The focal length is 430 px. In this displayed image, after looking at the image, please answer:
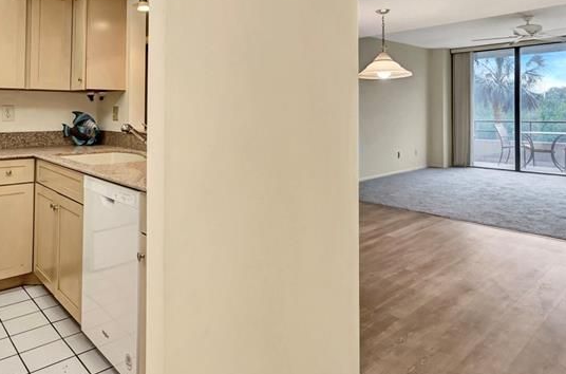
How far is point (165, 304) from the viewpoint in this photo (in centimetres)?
136

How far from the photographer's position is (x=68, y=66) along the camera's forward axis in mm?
3186

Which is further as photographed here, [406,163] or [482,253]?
[406,163]

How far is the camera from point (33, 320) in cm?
261

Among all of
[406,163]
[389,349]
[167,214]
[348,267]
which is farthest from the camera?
[406,163]

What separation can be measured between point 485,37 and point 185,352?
7358 mm

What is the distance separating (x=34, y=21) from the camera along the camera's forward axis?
3.00m

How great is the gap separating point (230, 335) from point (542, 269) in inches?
113

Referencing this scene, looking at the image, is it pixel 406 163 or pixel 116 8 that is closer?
pixel 116 8

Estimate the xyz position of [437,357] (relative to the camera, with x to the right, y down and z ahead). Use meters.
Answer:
(0.76, 0.82, 2.36)

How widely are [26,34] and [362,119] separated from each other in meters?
5.25

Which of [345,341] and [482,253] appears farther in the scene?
[482,253]

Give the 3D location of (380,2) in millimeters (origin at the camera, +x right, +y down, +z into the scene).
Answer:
(947, -1812, 4029)

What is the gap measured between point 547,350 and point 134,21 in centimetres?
333

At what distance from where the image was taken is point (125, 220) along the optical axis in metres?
1.85

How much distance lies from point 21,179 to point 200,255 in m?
2.07

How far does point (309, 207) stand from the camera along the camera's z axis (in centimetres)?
175

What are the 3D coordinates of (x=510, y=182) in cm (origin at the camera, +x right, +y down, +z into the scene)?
(359, -14, 709)

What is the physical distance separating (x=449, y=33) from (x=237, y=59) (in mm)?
6213

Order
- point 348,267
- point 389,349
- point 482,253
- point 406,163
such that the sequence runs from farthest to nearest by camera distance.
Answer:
1. point 406,163
2. point 482,253
3. point 389,349
4. point 348,267

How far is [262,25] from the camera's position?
1468 millimetres

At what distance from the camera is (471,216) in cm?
501

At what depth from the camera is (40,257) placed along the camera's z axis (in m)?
2.85
